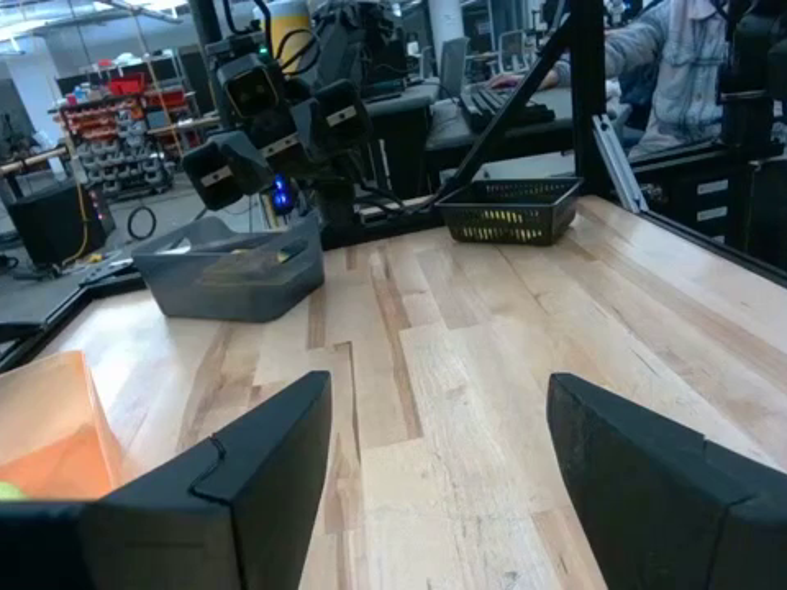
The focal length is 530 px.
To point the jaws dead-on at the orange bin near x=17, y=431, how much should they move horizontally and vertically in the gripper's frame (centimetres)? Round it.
The gripper should go 30 centimetres to the left and 18 centimetres down.
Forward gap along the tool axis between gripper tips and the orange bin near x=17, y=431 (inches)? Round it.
10 inches in the pointing direction.
